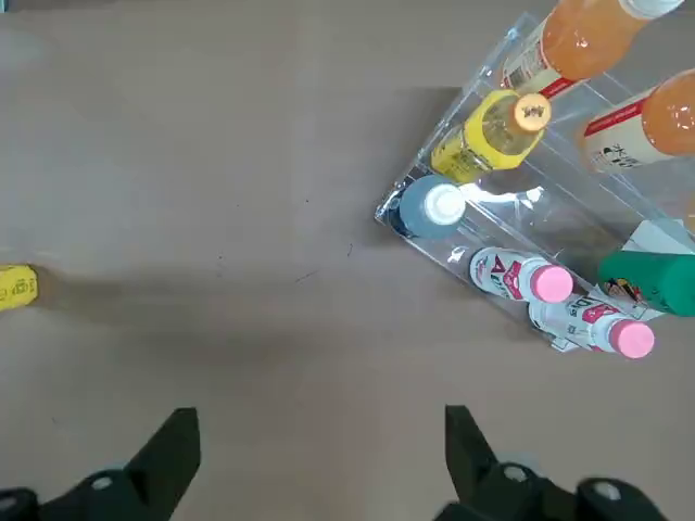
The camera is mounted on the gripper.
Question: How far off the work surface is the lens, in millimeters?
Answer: Roughly 629 millimeters

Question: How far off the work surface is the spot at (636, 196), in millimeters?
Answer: Roughly 197 millimeters

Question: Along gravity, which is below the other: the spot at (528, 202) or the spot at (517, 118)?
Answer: The spot at (528, 202)

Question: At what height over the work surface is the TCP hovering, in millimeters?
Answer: Roughly 478 millimeters

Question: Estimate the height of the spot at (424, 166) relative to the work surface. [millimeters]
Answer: Roughly 91 millimeters

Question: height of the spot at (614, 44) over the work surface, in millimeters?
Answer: Roughly 327 millimeters

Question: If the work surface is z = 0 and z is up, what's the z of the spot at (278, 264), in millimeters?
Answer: Roughly 0 millimeters

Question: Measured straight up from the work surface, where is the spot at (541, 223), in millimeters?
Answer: Roughly 80 millimeters

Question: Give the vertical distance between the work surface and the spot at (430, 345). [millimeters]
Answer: Roughly 0 millimeters

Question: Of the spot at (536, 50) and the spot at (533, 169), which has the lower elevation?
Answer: The spot at (533, 169)

